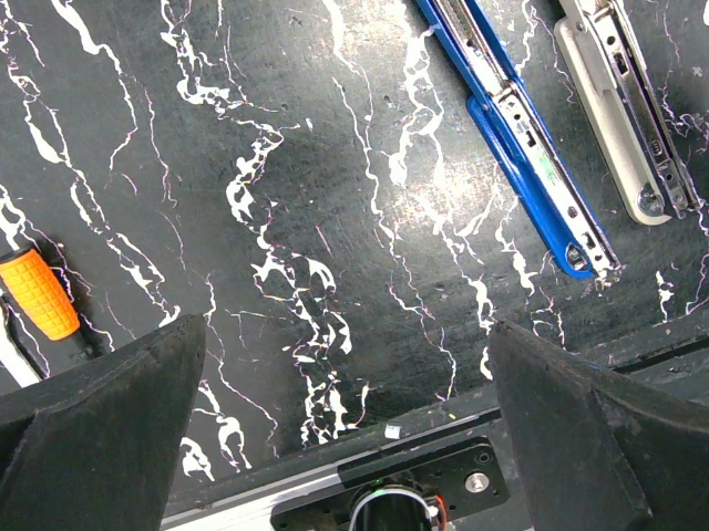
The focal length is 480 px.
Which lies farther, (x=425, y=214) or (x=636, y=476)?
(x=425, y=214)

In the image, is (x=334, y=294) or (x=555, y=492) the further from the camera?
(x=334, y=294)

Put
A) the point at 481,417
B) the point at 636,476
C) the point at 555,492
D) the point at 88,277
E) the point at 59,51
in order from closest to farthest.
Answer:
the point at 636,476 < the point at 555,492 < the point at 59,51 < the point at 88,277 < the point at 481,417

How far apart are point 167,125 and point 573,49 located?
0.834ft

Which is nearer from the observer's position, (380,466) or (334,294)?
(334,294)

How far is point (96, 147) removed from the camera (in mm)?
303

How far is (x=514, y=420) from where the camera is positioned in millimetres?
126

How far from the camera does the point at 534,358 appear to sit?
0.371ft

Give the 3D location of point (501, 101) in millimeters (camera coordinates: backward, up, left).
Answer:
(-281, 96, -86)

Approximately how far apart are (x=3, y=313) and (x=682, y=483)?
397mm

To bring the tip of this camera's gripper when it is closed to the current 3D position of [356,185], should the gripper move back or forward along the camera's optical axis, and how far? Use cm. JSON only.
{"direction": "forward", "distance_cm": 16.9}

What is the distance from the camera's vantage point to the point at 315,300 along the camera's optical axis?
34.4 centimetres

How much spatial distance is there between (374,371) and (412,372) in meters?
0.029

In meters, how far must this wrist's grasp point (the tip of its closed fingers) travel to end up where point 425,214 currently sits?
0.193

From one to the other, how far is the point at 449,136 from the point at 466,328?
0.460ft

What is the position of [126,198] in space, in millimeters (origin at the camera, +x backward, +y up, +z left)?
(-314, 44, 150)

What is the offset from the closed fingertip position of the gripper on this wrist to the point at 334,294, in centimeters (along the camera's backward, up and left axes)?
(-19.5, -0.2, 1.2)

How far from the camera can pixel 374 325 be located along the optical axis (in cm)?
35.4

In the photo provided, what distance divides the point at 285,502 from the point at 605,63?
399 millimetres

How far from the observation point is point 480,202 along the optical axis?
32.6 centimetres

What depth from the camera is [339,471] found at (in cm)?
39.7

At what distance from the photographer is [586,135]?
31.5 cm

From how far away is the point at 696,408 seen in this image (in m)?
0.080

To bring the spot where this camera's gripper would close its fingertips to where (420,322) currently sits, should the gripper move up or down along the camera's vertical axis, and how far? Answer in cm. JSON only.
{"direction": "down", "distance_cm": 2.3}

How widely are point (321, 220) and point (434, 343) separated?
0.127 m

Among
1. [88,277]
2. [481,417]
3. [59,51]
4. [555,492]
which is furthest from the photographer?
[481,417]

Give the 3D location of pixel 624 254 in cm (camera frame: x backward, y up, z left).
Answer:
(-34.4, 0.8, -19.5)
